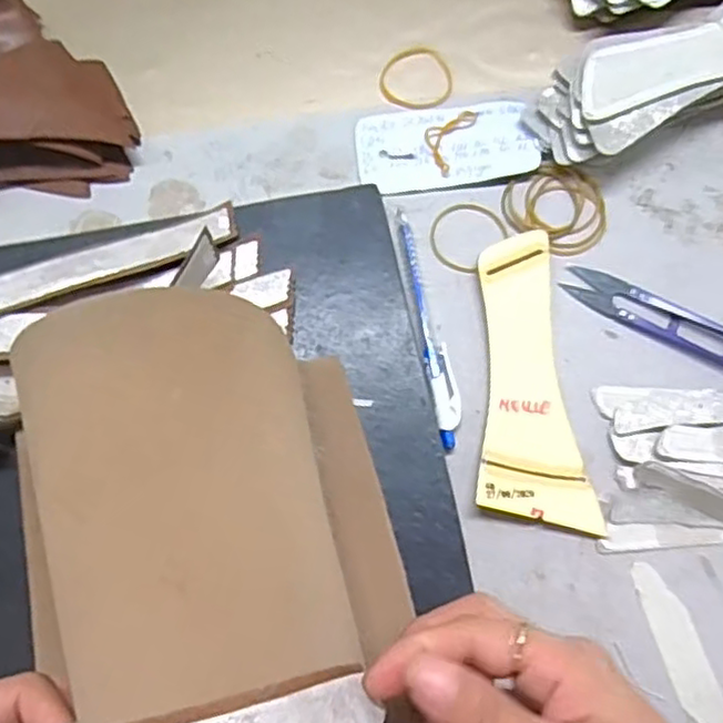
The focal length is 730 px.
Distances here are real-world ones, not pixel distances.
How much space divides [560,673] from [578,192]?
0.27 m

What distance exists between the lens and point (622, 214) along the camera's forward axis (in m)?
0.41

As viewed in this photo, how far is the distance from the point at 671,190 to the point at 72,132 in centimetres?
34.5

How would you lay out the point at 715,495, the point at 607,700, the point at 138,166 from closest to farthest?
the point at 607,700 → the point at 715,495 → the point at 138,166

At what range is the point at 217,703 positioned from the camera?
20.7cm

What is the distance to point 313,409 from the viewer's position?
34.5 cm

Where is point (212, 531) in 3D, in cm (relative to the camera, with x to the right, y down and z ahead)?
(-4.6, 5.3, 22.5)

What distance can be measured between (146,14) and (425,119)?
0.645ft

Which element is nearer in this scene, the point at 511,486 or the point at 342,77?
the point at 511,486

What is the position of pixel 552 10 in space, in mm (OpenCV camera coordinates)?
(120, -219, 455)

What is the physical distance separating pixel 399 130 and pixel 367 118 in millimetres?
21

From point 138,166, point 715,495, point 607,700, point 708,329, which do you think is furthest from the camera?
point 138,166

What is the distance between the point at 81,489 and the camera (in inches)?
9.06

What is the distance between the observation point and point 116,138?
16.90 inches

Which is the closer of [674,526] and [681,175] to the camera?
[674,526]

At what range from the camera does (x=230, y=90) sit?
44.7cm

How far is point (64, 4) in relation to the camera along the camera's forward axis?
46.6cm

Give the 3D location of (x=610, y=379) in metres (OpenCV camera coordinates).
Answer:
(0.131, 0.010, 0.385)

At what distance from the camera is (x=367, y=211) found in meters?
0.39

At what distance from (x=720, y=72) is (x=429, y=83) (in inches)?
6.35

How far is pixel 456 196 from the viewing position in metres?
0.42

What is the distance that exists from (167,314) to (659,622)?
274mm
